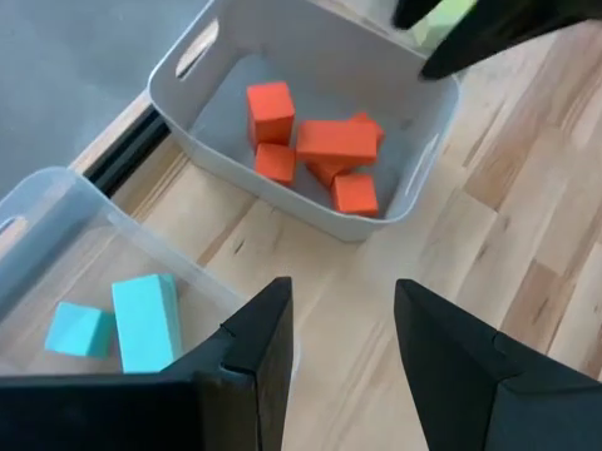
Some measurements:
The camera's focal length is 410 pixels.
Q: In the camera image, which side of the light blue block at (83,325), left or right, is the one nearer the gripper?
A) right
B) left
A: A) right
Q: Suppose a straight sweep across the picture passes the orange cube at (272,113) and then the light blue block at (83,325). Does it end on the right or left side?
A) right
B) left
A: B) left
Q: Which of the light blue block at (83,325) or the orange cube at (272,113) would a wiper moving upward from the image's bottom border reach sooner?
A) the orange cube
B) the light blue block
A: B) the light blue block
